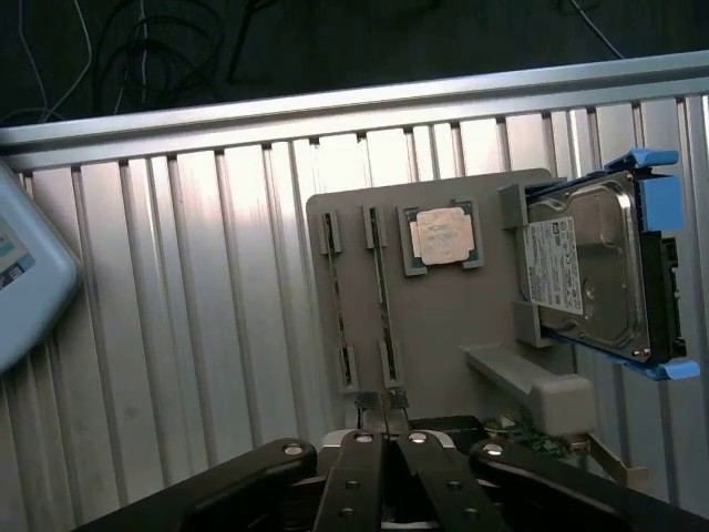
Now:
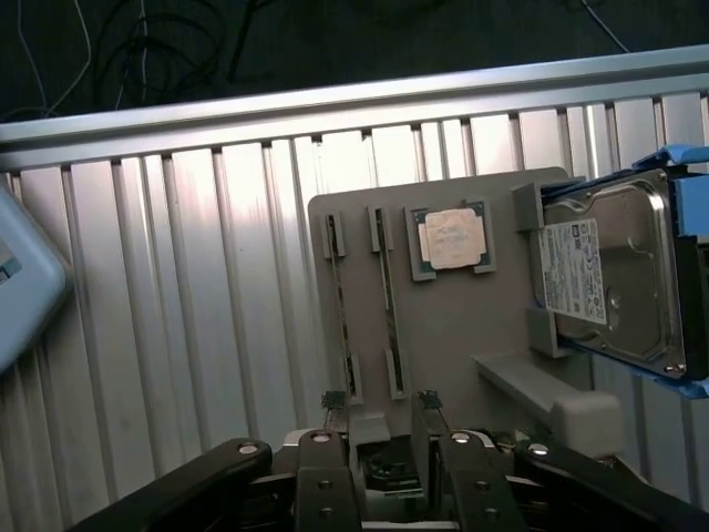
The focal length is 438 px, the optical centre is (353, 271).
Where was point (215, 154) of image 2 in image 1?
[218, 156]
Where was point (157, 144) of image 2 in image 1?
[163, 146]
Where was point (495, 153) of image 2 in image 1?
[483, 155]
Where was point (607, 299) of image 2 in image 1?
[583, 291]
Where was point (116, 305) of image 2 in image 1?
[124, 299]
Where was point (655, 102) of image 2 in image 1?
[634, 107]
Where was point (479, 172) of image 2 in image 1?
[468, 173]
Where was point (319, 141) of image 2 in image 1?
[317, 143]
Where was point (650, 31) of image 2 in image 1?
[641, 35]
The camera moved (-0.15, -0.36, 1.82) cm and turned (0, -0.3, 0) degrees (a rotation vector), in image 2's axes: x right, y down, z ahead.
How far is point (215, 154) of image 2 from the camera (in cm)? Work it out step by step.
Same point in image 1: (218, 156)
Lens distortion: small
Without the rotation = (218, 156) rotated by (0, 0.3, 0) degrees = (221, 156)
Disparity in x = 221 - 215 = 6 px, too small to triangulate
Estimated depth ≈ 33.0 cm
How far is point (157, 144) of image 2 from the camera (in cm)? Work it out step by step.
Same point in image 1: (163, 146)
Lens distortion: small
Without the rotation = (163, 146) rotated by (0, 0.3, 0) degrees = (166, 146)
Disparity in x = 166 - 157 = 9 px, too small to triangulate
Estimated depth ≈ 32.2 cm
